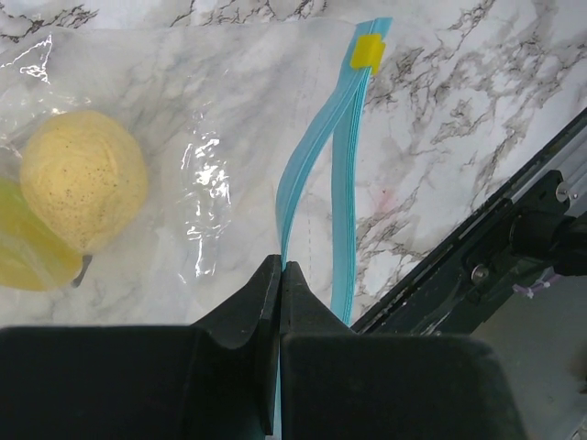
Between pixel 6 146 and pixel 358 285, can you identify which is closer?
pixel 6 146

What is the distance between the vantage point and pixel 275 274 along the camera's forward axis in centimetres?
12.1

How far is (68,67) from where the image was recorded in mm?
262

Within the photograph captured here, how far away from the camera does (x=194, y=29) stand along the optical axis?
29.1 cm

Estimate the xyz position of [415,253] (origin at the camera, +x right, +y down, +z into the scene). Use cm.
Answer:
(14.4, 3.5, 43.0)

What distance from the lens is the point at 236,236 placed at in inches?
13.30

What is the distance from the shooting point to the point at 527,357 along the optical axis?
0.560 meters

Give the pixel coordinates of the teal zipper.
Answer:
(314, 154)

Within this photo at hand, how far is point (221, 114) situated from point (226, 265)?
0.137 m

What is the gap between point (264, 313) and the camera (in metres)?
0.088

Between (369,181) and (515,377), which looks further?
(515,377)

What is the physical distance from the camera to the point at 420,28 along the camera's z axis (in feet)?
1.226

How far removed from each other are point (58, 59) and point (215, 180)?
144mm

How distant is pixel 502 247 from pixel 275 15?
1.302ft

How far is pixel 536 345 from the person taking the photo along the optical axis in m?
0.562

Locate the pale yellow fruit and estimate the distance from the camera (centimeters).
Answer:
(83, 179), 24.4 centimeters

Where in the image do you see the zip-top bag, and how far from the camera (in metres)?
[211, 110], 0.308 metres

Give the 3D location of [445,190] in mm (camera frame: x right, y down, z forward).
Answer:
(179, -41, 429)

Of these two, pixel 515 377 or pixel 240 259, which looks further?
pixel 515 377

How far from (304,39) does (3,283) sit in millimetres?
317
